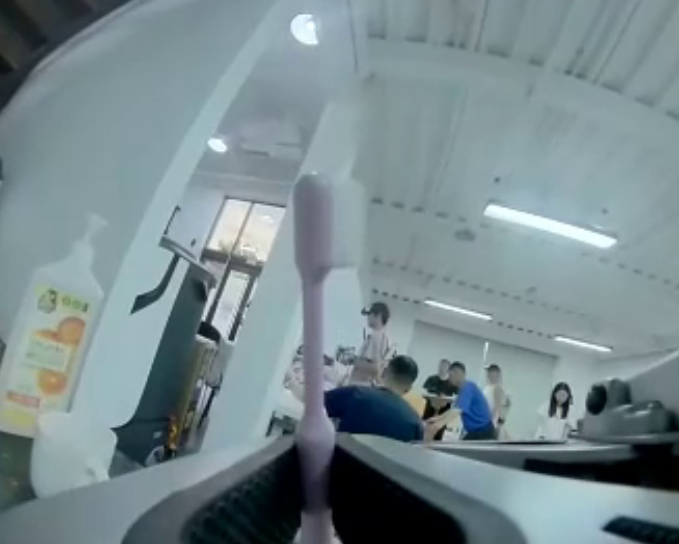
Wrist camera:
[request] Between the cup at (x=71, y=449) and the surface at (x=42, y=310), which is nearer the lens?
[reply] the cup at (x=71, y=449)
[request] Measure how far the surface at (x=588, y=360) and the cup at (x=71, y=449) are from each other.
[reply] approx. 5.0 meters
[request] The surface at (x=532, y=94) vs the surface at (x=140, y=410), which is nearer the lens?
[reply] the surface at (x=140, y=410)
